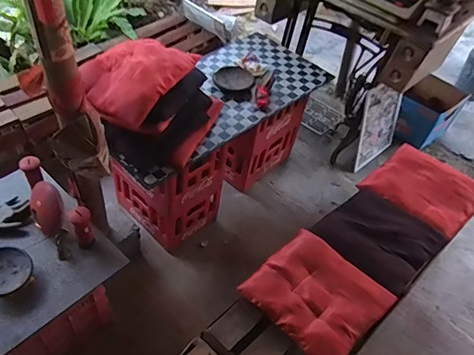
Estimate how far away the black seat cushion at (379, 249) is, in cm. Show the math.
Opposite edges: (338, 206), (423, 270)
True span ~ 34.9 cm
Span in the image = sqrt((423 - 338)**2 + (270 - 206)**2) = 106 px
Focal length ~ 400 px
Distance = focal length * true span / span in the image = 400 * 34.9 / 106 = 131.7 cm
